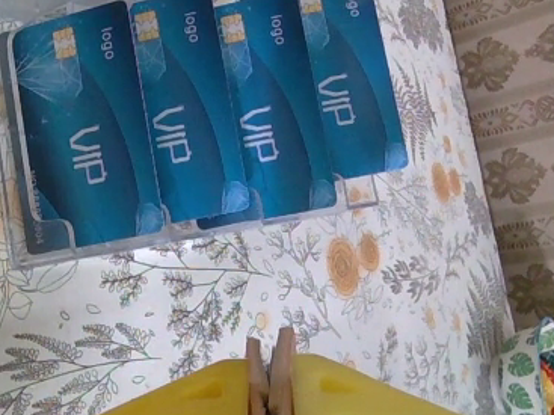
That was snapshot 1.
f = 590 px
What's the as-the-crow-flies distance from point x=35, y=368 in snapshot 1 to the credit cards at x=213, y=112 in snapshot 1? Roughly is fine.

Close to 113 millimetres.

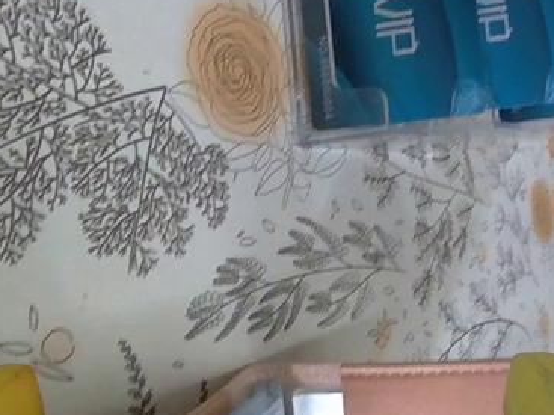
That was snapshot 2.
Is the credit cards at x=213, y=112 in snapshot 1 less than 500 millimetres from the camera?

yes

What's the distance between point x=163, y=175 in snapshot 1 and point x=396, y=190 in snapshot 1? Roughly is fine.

roughly 308 millimetres

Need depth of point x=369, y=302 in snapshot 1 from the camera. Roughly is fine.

Maybe 418 millimetres.

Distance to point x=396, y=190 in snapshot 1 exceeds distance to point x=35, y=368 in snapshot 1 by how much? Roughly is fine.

It's 276 millimetres deeper.

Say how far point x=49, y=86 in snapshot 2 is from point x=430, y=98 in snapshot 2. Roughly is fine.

About 112 millimetres, straight-line.

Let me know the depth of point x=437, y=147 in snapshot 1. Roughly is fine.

Around 584 millimetres.

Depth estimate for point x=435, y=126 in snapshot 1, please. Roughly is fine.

I'd say 591 millimetres.

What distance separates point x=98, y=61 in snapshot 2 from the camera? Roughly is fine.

I'd estimate 136 millimetres.

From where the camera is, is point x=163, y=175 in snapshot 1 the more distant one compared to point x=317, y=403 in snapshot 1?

yes

